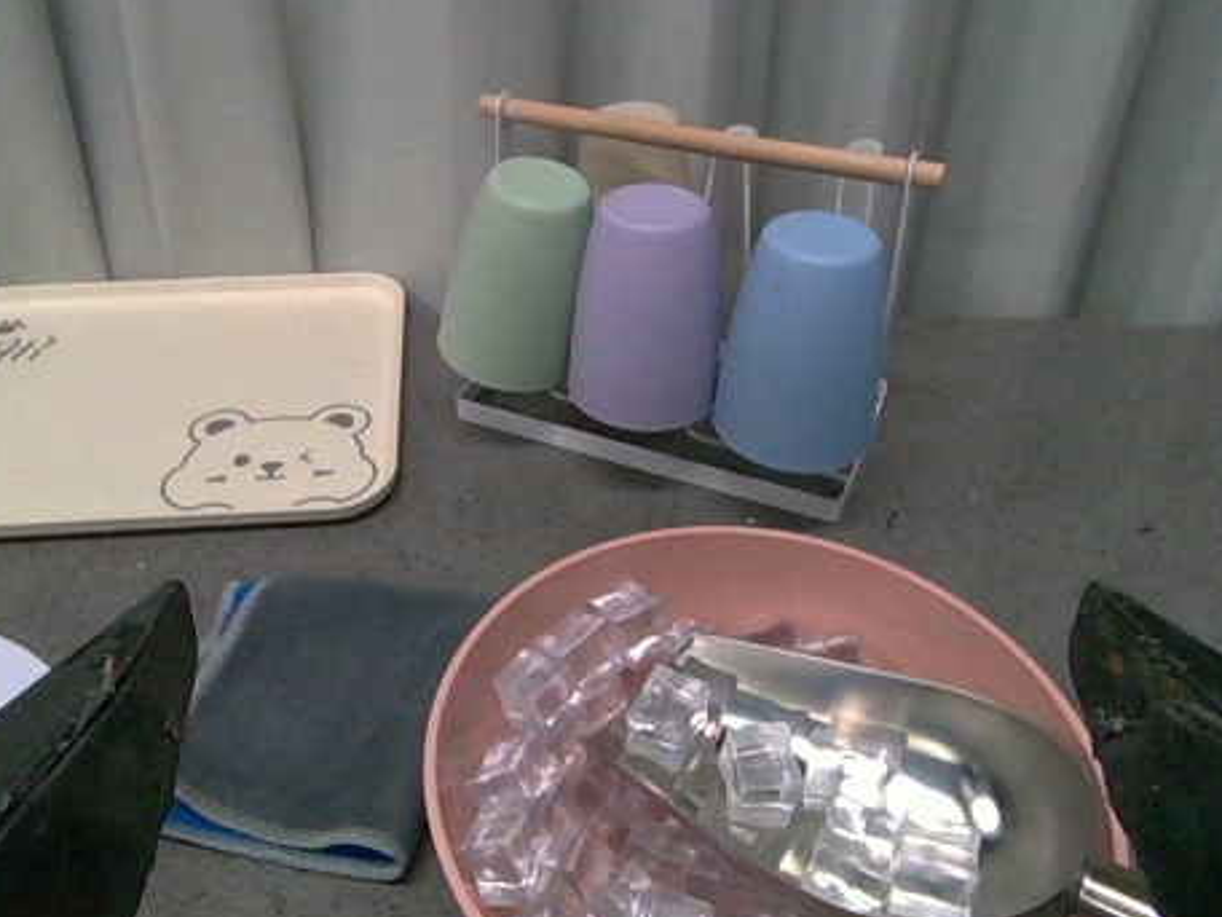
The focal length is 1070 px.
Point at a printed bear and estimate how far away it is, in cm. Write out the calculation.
Pixel: (245, 465)
Edge pixels: (182, 464), (366, 455)
Size in the image = √((366 - 182)² + (464 - 455)²) = 184 px
Real size ≈ 10.4 cm
Depth = focal length × real size / size in the image = 1070 × 10.4 / 184 = 60.5 cm
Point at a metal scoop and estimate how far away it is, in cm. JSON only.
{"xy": [1033, 800], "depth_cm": 29.6}
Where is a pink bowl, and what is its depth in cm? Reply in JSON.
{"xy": [727, 577], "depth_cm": 39.9}
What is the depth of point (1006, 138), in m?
0.721
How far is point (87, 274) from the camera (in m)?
0.769
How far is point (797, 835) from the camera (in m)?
0.313
